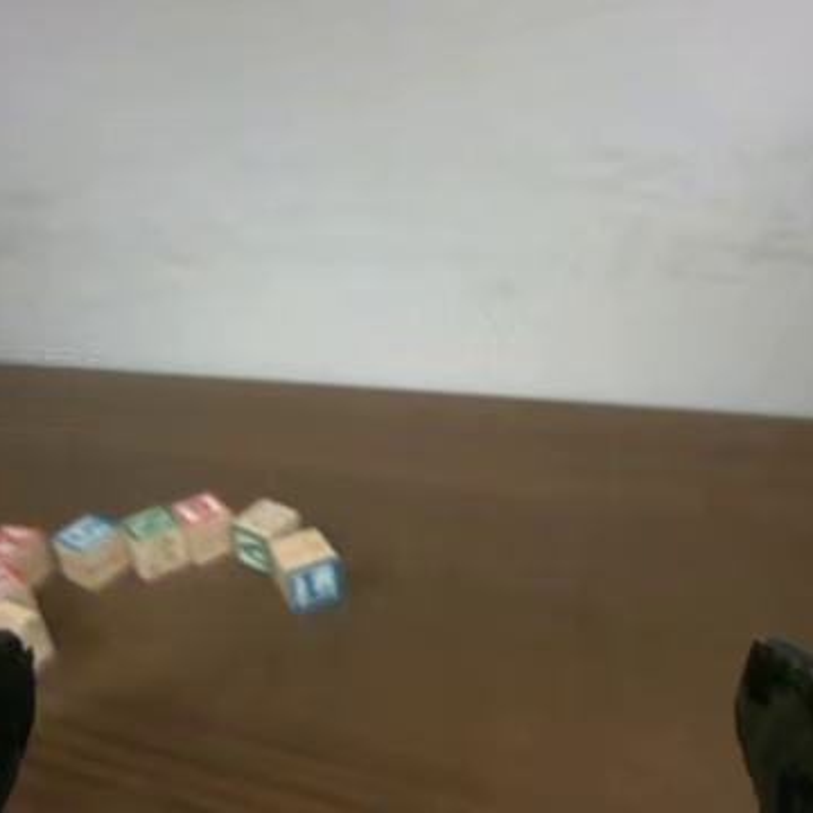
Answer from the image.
The gap between the jaw tips and the pale block at pixel 269,520 is about 36.9 cm.
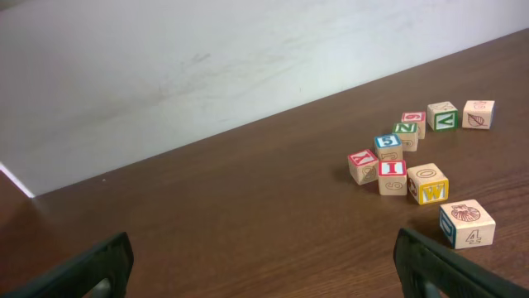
The gap between the jaw tips and the pale block at pixel 467,223 is about 22.8 cm.
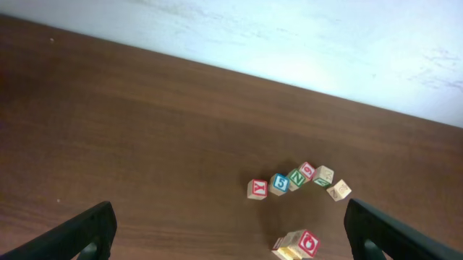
The gap between the jaw tips and the pale block at pixel 257,184 is about 36.2 cm.
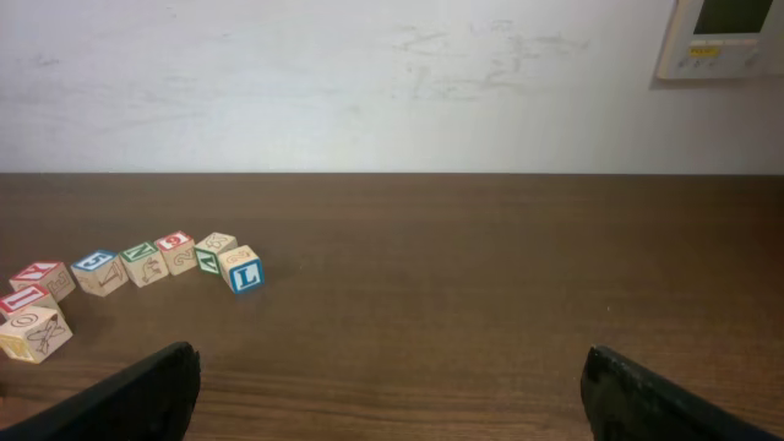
The gap between the jaw tips and the pale block at pixel 37,331 is about 35.2 cm.
